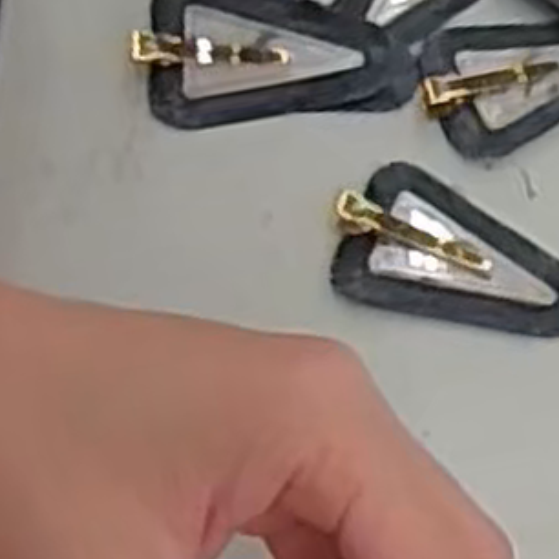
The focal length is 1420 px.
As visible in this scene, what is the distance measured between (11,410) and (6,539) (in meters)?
0.023

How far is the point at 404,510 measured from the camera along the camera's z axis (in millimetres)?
250

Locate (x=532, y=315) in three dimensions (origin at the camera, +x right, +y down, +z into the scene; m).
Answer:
(0.067, 0.010, 0.373)

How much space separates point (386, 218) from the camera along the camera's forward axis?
377 millimetres

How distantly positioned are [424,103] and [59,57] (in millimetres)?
104

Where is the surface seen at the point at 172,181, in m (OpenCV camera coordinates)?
(-0.029, -0.027, 0.393)

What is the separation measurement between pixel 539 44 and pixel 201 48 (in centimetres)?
9.8

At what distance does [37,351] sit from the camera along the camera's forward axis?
0.264 m

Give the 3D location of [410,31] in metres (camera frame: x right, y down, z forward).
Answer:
(0.038, -0.072, 0.409)

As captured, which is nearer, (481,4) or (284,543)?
(284,543)

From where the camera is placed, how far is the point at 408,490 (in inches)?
9.84

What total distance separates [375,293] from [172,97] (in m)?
0.081

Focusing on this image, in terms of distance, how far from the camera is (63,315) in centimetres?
27.0

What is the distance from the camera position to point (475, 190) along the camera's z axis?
0.389 meters

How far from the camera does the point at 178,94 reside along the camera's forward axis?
1.307 ft

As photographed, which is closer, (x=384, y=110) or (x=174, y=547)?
(x=174, y=547)

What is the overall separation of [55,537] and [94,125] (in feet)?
0.561

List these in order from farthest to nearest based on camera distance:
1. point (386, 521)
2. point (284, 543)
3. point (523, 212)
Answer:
point (523, 212), point (284, 543), point (386, 521)

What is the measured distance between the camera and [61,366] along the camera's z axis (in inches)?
10.33

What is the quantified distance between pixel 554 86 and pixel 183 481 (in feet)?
0.645

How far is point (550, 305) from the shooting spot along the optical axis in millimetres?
374

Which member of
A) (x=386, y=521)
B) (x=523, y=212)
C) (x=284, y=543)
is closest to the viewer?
(x=386, y=521)

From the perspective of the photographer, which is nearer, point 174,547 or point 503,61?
point 174,547
